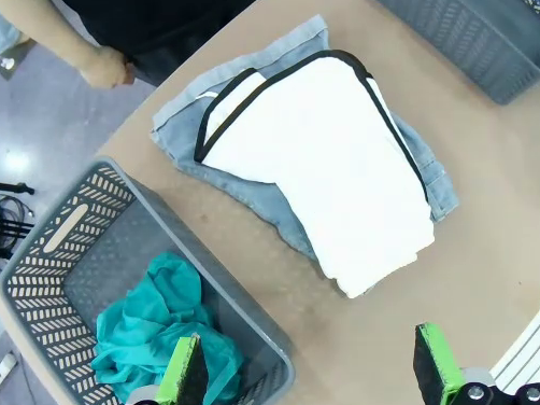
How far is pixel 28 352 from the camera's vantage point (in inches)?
19.52

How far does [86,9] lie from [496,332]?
74.8 centimetres

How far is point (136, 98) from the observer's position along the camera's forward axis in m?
1.522

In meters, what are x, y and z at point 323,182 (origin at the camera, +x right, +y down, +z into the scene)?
(0.058, -0.022, 0.424)

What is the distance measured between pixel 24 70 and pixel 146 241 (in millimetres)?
1779

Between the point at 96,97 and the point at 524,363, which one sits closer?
the point at 524,363

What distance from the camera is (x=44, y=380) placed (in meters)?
0.487

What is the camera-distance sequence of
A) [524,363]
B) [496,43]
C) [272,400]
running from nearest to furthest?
[272,400] → [496,43] → [524,363]

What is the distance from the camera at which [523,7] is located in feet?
1.576

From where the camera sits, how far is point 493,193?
45.0 centimetres

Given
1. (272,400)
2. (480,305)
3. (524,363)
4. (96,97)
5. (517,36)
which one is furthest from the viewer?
(96,97)

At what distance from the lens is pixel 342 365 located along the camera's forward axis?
442 millimetres

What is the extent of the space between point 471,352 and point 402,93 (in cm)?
35.3

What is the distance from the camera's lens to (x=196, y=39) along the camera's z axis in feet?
2.246

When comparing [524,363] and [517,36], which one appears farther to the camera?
[524,363]

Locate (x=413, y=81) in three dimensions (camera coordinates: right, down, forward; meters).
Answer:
(0.193, -0.166, 0.487)

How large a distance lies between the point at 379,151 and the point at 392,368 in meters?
0.265

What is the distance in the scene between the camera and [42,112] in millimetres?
1587

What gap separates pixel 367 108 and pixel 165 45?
16.26 inches

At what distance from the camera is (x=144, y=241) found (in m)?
0.494

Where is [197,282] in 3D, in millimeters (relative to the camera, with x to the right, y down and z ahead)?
(-86, 94, 447)

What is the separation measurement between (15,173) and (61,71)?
1.727 ft

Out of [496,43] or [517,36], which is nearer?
[496,43]
